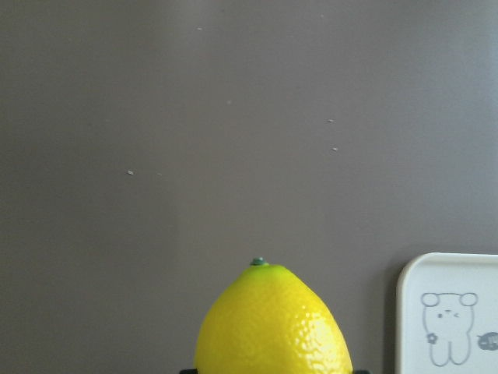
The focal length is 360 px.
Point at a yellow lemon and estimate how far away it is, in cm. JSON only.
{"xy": [268, 325], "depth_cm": 12.0}
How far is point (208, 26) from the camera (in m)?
0.318
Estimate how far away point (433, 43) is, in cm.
37.0
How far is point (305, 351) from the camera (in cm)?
11.6
